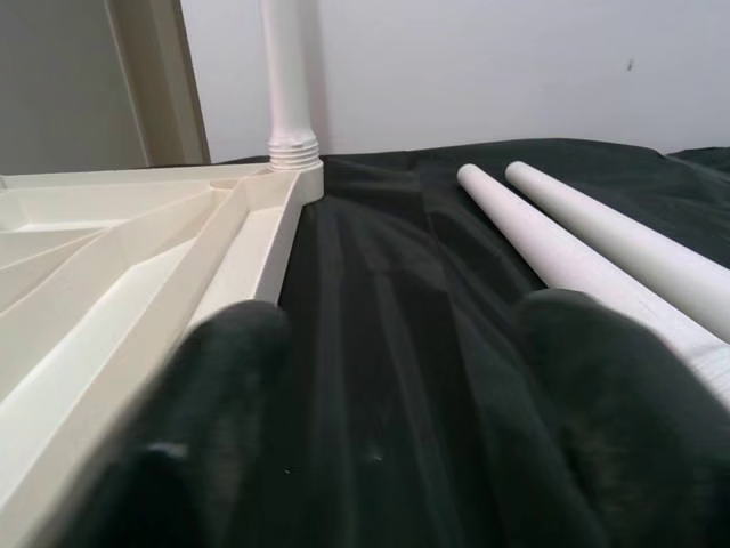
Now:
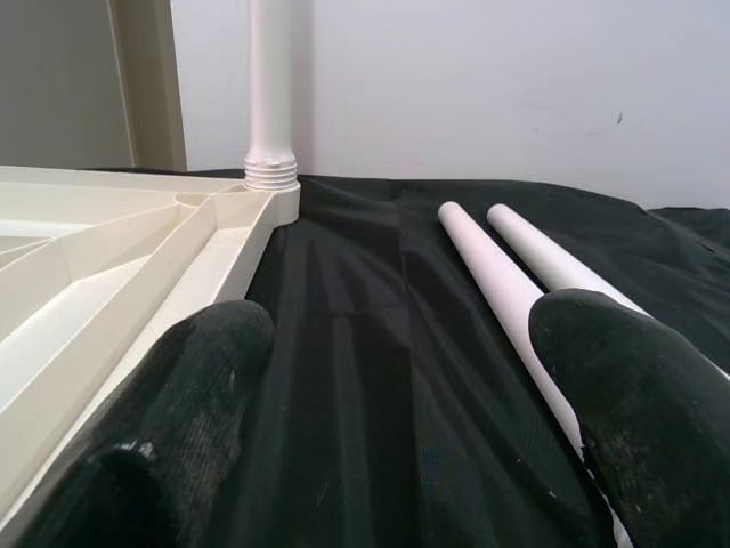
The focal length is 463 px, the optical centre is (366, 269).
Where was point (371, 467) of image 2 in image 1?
[427, 386]
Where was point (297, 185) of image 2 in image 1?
[320, 163]
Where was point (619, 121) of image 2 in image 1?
[629, 68]
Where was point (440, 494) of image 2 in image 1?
[492, 401]
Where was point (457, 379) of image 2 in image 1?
[495, 313]
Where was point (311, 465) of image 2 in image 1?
[374, 389]
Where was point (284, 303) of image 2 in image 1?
[324, 267]
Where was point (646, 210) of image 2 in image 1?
[664, 155]
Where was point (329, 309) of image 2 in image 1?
[366, 268]
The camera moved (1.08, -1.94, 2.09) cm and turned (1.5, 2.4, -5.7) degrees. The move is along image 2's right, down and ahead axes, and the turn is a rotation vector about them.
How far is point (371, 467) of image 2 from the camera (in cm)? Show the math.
Match in image 1: (427, 386)
Lens distortion: small
Corrected for the turn = (427, 386) rotated by (-1.5, -2.4, 5.7) degrees = (395, 403)
Parallax in y = 403 - 467 = -64 px
Pixels from centre = 403 - 269 = 134 px
Depth = (focal length * move down - pixels from centre * move ahead) / parallax = (463 * (-1.94) - 134 * 2.09) / (-64) = (-898.22 - 280.06) / (-64) = -1178.28 / (-64) = 18.4 cm
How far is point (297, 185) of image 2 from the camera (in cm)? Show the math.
Match in image 1: (320, 163)
Lens distortion: small
Corrected for the turn = (320, 163) rotated by (-1.5, -2.4, 5.7) degrees = (311, 170)
Parallax in y = 170 - 185 = -15 px
Pixels from centre = 170 - 269 = -99 px
Depth = (focal length * move down - pixels from centre * move ahead) / parallax = (463 * (-1.94) - (-99) * 2.09) / (-15) = (-898.22 - (-206.91)) / (-15) = -691.31 / (-15) = 46.1 cm
